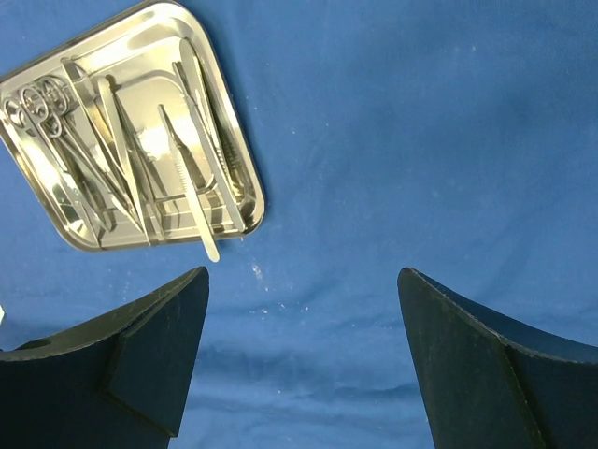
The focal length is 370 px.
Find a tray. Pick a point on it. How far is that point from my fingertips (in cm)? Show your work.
Where the fingertips would meet: pixel (303, 274), depth ≈ 14.9 cm
Tray: pixel (131, 131), depth ≈ 28.2 cm
Ahead = object depth − fingertip depth = 28.2 − 14.9 = 13.3 cm
Right of the fingertips ≈ -13.4 cm
Down from the fingertips ≈ -9.4 cm
Distance = √(ahead² + right² + down²) = √(13.3² + (-13.4)² + (-9.4)²) = 21.1 cm
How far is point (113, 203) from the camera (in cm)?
32.7
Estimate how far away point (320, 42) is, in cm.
20.5
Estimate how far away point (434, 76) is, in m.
0.193
